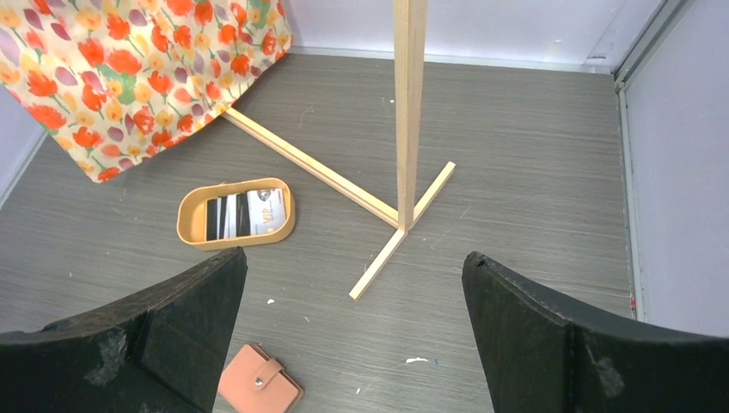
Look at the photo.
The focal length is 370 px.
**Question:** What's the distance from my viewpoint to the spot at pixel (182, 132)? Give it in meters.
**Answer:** Estimated at 0.643 m.

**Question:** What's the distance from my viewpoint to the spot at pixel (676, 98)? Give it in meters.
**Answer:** Estimated at 0.521 m.

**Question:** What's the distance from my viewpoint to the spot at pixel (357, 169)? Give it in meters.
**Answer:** Estimated at 0.649 m.

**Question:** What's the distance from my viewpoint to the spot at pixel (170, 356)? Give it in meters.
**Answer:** Estimated at 0.091 m.

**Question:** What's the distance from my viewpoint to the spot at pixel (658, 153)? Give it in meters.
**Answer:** Estimated at 0.543 m.

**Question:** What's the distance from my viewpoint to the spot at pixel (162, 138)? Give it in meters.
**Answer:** Estimated at 0.621 m.

